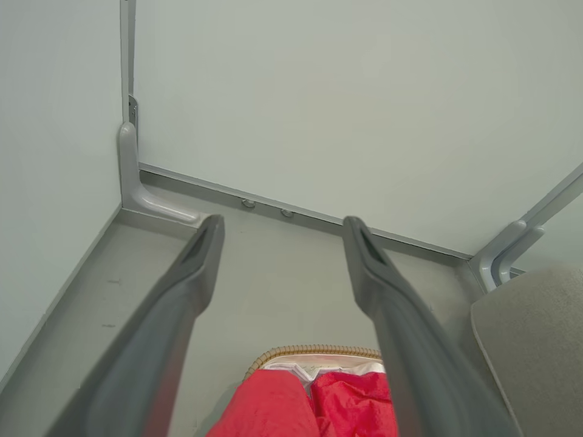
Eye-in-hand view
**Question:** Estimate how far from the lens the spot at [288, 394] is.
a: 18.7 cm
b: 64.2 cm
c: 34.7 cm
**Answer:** c

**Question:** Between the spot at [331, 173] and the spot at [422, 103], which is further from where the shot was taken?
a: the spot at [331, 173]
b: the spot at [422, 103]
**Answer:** a

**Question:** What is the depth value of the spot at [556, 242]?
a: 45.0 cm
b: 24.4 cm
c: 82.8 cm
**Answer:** c

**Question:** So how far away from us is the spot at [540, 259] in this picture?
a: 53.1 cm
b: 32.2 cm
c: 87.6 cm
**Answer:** c

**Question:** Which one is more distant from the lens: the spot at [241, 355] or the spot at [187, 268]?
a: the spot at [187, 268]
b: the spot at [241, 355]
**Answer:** b

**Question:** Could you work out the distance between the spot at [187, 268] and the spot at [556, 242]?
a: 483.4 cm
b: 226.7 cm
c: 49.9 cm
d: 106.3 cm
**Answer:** d

